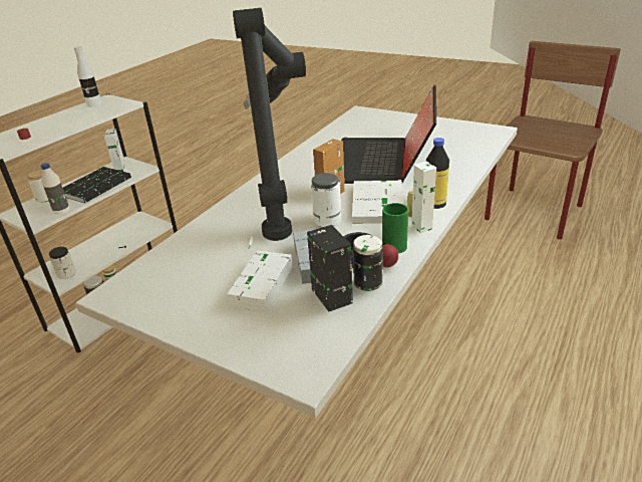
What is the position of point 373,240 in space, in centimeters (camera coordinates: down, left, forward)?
(-0.1, -12.1, 126.0)

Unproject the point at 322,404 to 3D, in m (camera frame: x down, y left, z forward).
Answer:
(0.311, -0.003, 1.045)

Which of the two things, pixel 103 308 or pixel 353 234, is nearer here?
pixel 103 308

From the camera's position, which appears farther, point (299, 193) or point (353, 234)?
point (299, 193)

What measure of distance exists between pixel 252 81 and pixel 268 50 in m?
0.097

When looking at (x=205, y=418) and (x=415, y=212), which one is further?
(x=205, y=418)

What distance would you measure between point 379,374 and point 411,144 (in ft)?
2.908

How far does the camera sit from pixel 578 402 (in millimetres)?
1954

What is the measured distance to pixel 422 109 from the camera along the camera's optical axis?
1895 millimetres

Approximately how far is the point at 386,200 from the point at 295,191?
0.307 meters

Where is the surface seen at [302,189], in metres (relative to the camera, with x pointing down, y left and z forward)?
(-0.165, 0.059, 1.749)

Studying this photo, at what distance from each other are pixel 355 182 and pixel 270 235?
0.373m

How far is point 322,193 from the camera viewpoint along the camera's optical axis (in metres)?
1.482

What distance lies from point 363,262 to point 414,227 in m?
0.322

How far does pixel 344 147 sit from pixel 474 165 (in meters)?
0.461

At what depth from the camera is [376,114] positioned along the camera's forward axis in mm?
2258

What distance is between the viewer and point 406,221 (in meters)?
1.380

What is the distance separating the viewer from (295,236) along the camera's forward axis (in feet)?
4.718

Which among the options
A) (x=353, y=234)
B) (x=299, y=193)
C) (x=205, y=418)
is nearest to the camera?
(x=353, y=234)

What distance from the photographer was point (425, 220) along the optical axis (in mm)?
1476

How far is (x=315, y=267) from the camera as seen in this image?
4.062 feet

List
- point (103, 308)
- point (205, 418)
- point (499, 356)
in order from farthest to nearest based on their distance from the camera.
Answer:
1. point (499, 356)
2. point (205, 418)
3. point (103, 308)

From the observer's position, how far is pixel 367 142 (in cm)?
199.9
